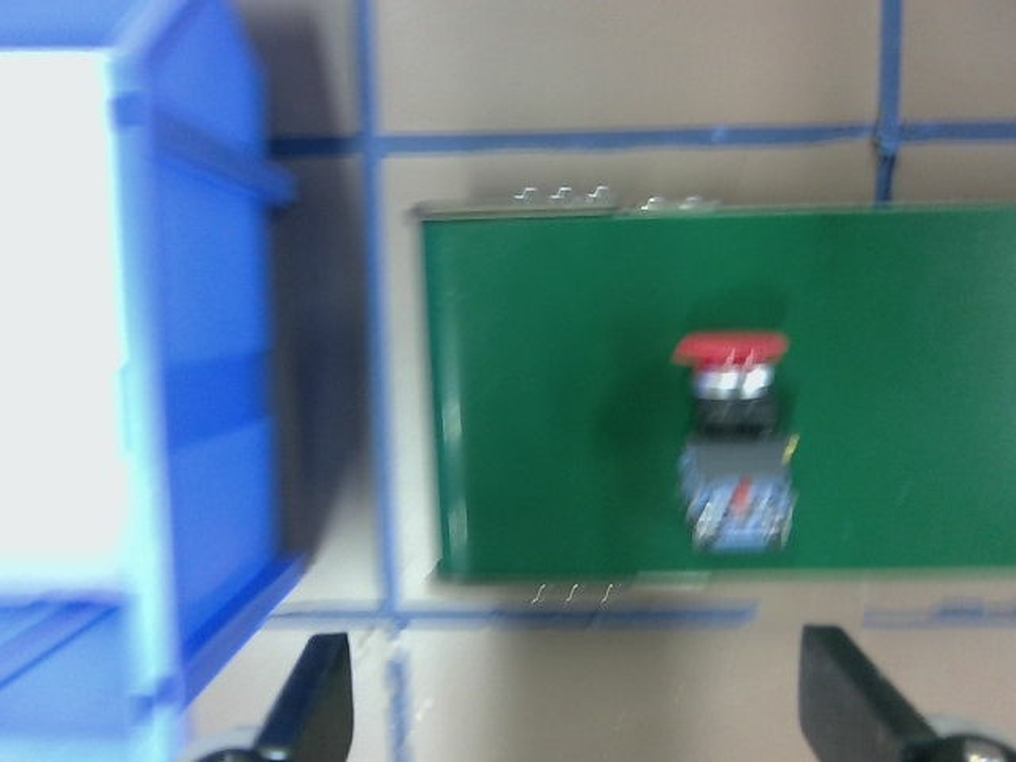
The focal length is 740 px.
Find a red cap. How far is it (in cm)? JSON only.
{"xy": [700, 350], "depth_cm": 28.9}
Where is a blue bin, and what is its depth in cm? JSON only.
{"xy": [143, 562], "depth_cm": 23.7}
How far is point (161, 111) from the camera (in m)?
0.232
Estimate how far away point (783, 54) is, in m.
0.345
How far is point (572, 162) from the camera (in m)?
0.353
